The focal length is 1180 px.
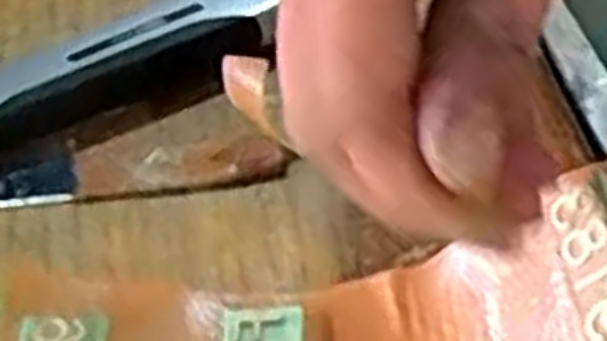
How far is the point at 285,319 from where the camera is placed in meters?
0.297

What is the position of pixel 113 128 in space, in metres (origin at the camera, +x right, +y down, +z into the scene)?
(-0.057, -0.013, 0.360)

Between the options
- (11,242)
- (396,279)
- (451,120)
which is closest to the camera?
(451,120)

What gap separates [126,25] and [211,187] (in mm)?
67

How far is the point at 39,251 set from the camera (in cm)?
32.4

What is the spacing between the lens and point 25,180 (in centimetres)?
34.5

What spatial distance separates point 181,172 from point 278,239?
0.037 meters

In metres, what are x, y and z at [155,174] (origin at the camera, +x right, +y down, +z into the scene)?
(-0.042, 0.001, 0.342)

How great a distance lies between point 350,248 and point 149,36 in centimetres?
9.9

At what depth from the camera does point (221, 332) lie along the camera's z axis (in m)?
0.294

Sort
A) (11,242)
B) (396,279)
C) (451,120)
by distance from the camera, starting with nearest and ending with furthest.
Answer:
1. (451,120)
2. (396,279)
3. (11,242)

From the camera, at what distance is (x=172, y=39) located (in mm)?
366

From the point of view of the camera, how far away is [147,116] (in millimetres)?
365

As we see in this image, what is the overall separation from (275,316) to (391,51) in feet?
0.374

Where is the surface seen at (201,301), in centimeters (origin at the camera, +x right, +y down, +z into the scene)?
(-2.6, 3.3, 30.2)

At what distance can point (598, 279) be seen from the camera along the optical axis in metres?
0.247

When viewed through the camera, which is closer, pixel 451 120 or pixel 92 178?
pixel 451 120

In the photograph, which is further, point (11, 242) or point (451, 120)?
point (11, 242)

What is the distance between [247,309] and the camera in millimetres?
300

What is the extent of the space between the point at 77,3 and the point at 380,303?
0.179m

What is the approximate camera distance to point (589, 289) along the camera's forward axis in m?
0.248

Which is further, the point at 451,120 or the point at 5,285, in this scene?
the point at 5,285
